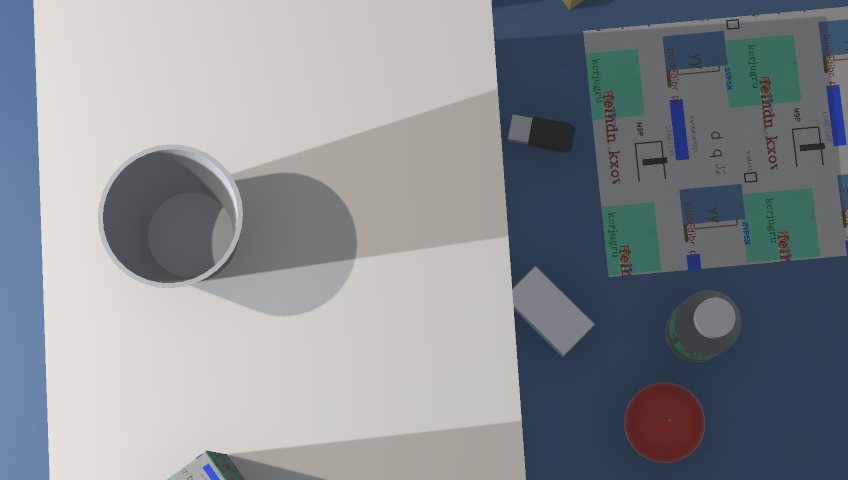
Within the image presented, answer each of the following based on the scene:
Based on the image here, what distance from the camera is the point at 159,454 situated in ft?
3.676

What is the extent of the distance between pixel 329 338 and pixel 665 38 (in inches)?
20.02

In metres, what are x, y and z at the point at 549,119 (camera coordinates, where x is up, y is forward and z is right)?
(0.100, 1.474, 0.104)

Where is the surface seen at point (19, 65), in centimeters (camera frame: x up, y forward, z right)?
(14.8, 150.9, -34.3)

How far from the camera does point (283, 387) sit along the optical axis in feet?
3.689

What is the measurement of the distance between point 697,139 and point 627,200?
0.257ft

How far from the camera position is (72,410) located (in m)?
1.126

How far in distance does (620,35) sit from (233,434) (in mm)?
557

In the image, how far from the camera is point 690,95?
4.884ft

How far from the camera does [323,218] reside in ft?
3.738

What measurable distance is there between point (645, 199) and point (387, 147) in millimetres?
393

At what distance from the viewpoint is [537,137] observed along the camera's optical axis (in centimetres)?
147.0

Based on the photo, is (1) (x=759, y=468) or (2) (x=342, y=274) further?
(1) (x=759, y=468)

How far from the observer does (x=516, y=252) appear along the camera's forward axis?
147.4 centimetres

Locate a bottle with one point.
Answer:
(703,326)

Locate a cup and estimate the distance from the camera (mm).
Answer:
[170,216], 1138 mm

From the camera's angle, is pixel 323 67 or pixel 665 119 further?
pixel 665 119

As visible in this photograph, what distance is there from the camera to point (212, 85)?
115.4cm
